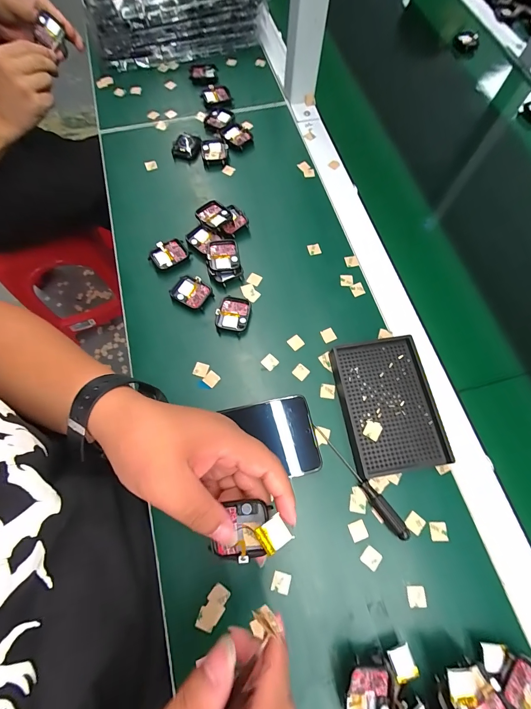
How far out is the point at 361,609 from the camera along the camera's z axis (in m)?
0.282

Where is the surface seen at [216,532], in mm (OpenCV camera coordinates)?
(-33, 122, 217)

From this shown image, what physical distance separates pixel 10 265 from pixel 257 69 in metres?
0.741

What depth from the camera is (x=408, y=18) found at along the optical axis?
3.627 ft

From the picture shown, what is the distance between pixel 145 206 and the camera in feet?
1.530

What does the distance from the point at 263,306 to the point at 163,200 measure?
0.233 meters

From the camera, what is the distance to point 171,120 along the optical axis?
498 millimetres

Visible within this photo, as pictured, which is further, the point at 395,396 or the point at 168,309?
the point at 168,309

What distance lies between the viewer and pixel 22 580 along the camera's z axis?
194 mm

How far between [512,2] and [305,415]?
0.942m

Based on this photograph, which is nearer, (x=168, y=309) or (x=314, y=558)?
(x=314, y=558)

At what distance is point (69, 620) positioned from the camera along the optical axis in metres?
0.217

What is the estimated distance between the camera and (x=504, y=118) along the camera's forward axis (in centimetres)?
62.7

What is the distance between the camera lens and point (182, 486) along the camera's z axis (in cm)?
20.9

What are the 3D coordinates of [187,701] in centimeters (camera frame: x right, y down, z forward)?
(-4.2, 18.7, 17.2)

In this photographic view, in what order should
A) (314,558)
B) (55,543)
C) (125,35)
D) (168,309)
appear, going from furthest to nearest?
(125,35) → (168,309) → (314,558) → (55,543)

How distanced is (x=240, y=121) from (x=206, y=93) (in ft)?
0.252

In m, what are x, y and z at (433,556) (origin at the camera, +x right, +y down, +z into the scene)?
(0.155, 0.187, 0.293)

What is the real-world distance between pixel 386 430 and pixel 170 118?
0.554m

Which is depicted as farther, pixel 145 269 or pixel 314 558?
pixel 145 269

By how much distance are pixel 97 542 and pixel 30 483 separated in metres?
0.072

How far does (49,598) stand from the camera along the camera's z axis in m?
0.217

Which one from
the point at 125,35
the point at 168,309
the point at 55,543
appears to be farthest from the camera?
the point at 125,35
